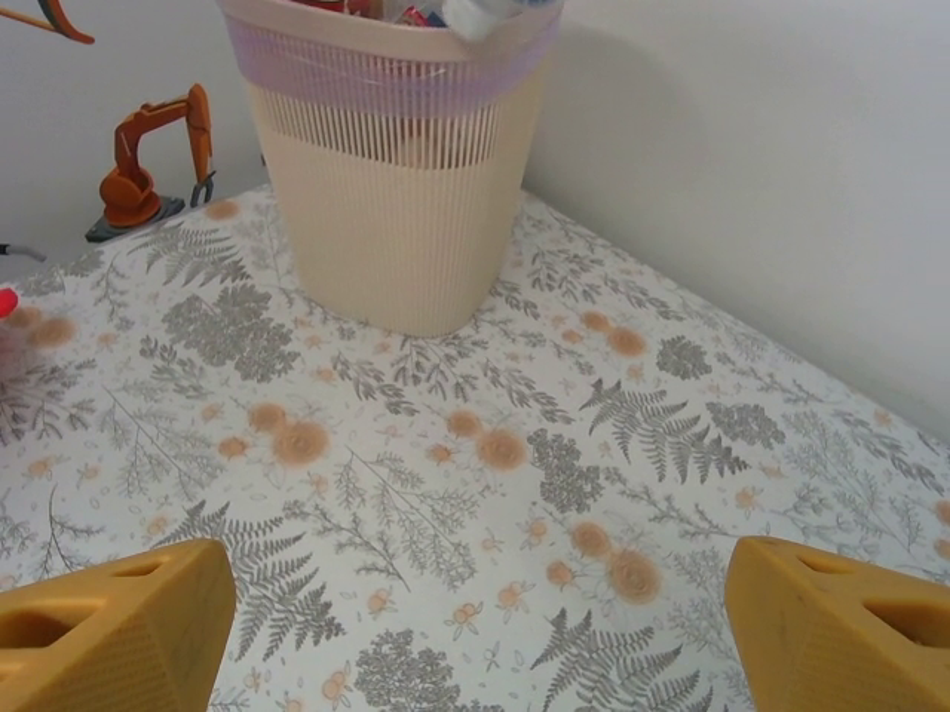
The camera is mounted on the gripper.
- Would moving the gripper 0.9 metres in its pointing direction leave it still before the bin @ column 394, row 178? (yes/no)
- no
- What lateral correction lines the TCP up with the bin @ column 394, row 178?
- 6.5 centimetres left
